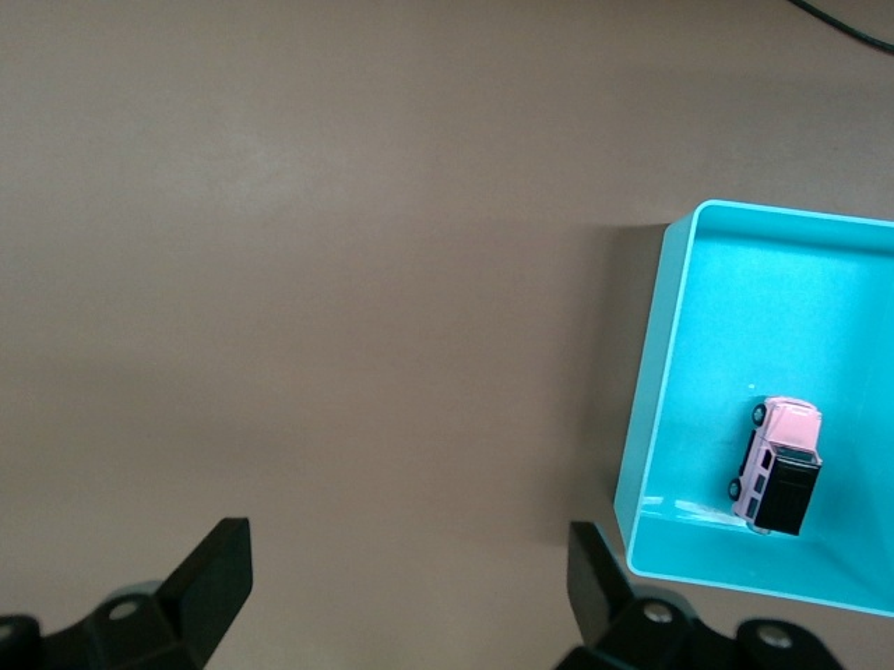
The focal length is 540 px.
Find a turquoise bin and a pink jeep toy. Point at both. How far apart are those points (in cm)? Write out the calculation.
Turquoise bin: at (771, 300), depth ≈ 52.2 cm
Pink jeep toy: at (771, 489), depth ≈ 50.0 cm
Offset in the image plane ≈ 17.8 cm
Depth offset = 52.2 - 50.0 = 2.2 cm
Total distance = √(offset in the image plane² + depth offset²) = √(17.8² + 2.2²) = 17.9 cm
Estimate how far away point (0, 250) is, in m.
0.573
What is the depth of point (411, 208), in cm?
53.6
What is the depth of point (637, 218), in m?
0.522
